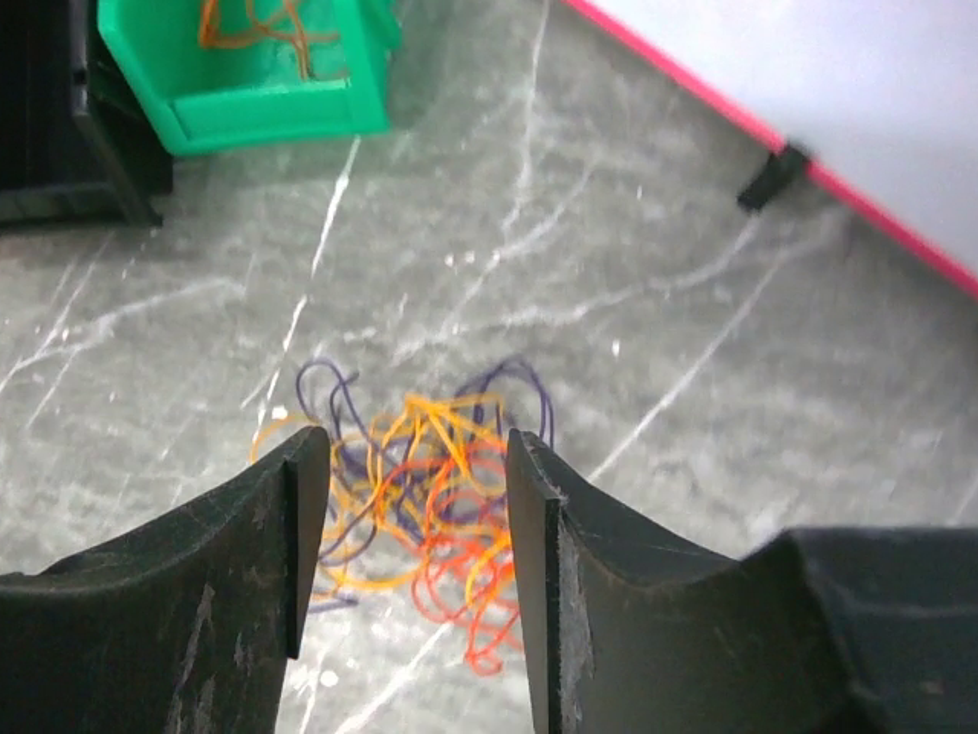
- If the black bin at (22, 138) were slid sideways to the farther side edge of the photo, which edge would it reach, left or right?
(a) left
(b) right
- (b) right
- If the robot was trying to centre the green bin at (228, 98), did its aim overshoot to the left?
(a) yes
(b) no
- (b) no
